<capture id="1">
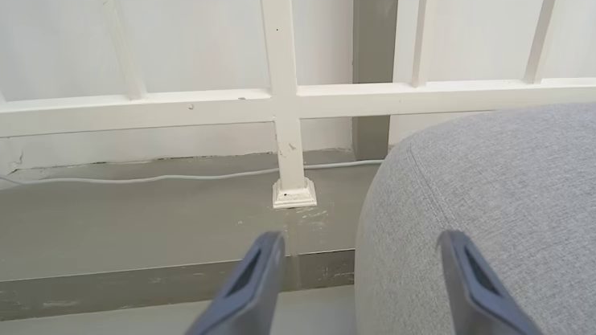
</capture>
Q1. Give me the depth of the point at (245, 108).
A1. 60.1 cm

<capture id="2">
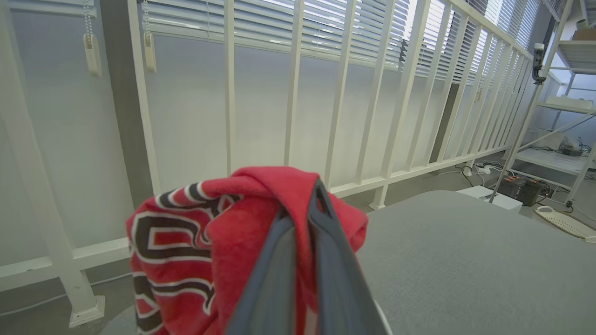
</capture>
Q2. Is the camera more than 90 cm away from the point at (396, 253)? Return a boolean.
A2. False

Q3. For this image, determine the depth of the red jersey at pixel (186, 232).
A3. 11.5 cm

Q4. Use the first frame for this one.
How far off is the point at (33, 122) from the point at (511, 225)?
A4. 63.4 cm

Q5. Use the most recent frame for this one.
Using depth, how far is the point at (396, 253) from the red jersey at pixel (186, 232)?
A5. 41.5 cm

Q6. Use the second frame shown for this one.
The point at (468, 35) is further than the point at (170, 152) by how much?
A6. 51.4 cm

